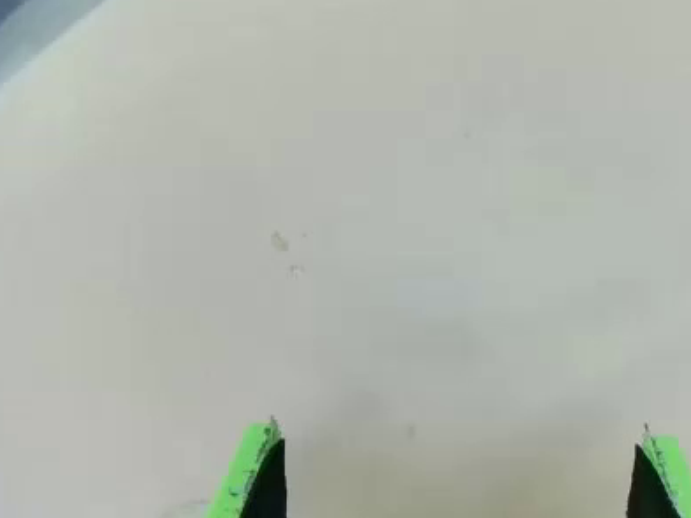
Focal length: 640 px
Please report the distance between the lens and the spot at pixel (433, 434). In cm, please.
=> 23 cm.
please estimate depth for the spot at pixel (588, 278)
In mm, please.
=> 225 mm.
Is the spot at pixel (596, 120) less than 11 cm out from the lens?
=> No.
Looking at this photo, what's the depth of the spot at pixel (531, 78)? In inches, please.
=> 10 in.
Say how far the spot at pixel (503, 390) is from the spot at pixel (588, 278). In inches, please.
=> 2 in.
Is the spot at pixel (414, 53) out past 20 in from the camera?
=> No.
